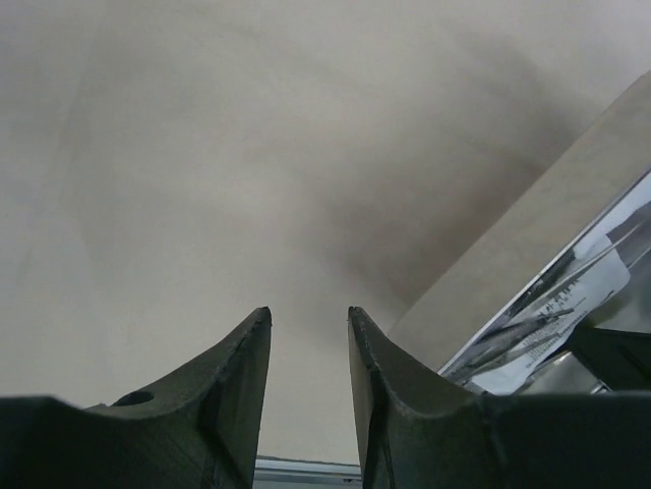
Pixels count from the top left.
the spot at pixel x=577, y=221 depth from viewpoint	7.2 in
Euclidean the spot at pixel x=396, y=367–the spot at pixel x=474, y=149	9.3 in
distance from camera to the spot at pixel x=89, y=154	8.8 in
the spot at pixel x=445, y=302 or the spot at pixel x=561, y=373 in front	the spot at pixel x=445, y=302
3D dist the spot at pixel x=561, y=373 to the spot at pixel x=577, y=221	6.4 in
